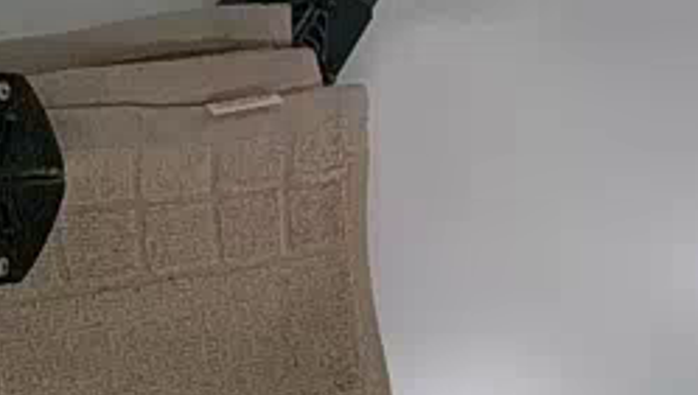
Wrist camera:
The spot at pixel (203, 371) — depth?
23.6 centimeters

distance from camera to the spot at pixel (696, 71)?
42.5 centimeters

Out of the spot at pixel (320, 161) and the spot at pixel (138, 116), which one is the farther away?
the spot at pixel (320, 161)

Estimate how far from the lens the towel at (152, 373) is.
22.6 centimeters

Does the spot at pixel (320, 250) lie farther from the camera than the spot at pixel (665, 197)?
no

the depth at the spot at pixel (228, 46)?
22.1 centimeters

